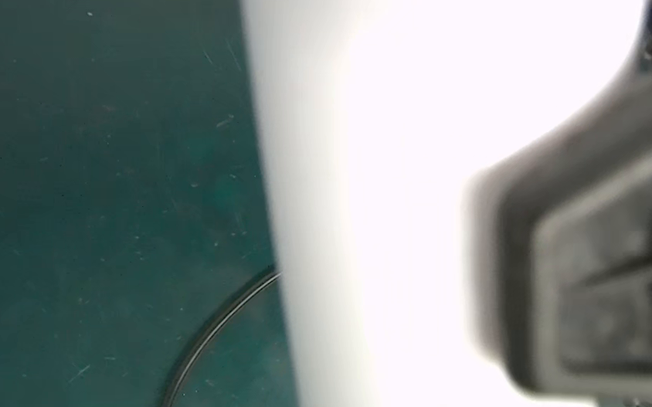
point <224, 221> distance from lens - 26.1 centimeters
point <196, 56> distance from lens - 27.2 centimeters
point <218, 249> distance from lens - 25.9 centimeters
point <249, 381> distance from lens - 25.2 centimeters
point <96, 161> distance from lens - 25.9 centimeters
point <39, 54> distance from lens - 26.3 centimeters
